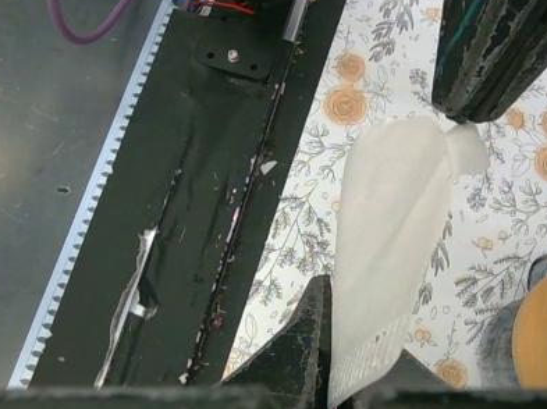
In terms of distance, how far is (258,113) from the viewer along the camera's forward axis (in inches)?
19.56

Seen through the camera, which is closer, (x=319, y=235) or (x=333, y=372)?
(x=333, y=372)

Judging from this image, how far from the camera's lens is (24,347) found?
0.440m

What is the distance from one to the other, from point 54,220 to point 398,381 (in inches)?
17.22

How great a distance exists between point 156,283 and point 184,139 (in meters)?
0.126

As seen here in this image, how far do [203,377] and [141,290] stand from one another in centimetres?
8.6

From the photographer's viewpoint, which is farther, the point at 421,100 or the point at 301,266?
the point at 421,100

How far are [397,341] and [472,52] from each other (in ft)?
0.167

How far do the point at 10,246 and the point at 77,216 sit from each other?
0.184 feet

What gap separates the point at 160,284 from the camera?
452 mm

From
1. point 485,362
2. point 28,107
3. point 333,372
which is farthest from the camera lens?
point 28,107

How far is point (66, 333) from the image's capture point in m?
0.441

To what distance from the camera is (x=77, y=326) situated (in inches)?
17.41

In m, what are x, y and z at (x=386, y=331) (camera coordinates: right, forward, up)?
(0.019, 0.090, -0.021)

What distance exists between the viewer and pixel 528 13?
0.082 metres

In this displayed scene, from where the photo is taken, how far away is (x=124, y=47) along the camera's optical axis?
0.517 metres

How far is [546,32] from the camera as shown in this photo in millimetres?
84

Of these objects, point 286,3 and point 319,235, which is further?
point 286,3

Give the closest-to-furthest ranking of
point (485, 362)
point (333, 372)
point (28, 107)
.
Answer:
point (333, 372)
point (485, 362)
point (28, 107)

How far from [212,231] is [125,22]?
215 mm

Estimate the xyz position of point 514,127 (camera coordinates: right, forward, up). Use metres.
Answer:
(0.226, 0.492, 0.073)

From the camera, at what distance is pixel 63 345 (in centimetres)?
43.8

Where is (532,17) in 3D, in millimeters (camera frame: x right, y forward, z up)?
(41, 83, 30)
